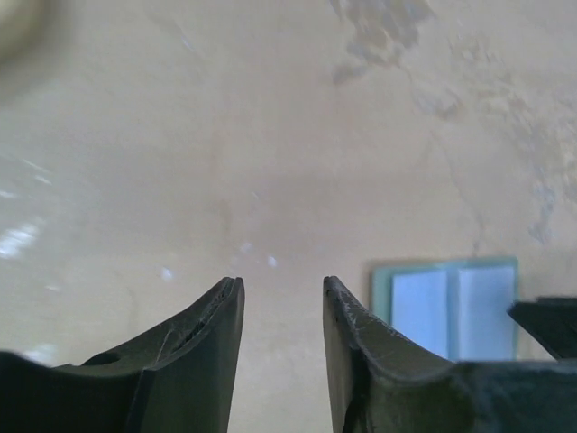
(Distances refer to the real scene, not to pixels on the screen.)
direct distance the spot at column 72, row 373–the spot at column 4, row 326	23.5cm
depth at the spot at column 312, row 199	28.5cm
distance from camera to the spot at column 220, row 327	10.2cm
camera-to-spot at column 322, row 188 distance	28.8cm
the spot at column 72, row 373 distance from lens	4.2cm
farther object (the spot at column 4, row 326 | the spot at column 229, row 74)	The spot at column 229, row 74
